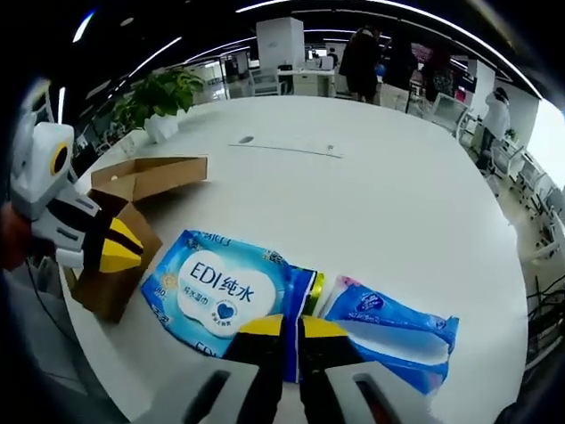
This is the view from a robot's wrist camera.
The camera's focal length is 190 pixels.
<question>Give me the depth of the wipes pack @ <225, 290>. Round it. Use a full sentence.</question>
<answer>The wipes pack @ <225, 290> sits 16 cm from the camera.</answer>
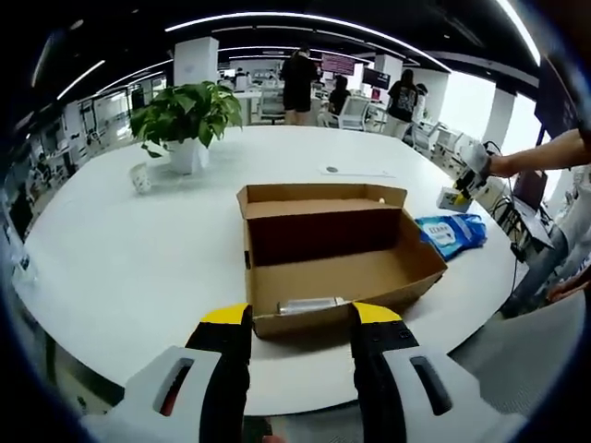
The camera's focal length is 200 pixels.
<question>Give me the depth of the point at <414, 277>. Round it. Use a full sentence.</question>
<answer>The point at <414, 277> sits 31 cm from the camera.</answer>
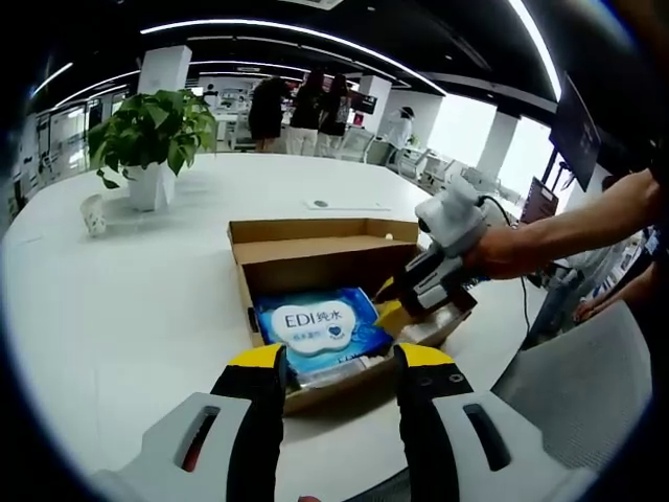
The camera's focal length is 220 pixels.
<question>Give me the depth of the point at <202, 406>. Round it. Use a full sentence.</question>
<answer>The point at <202, 406> sits 5 cm from the camera.</answer>
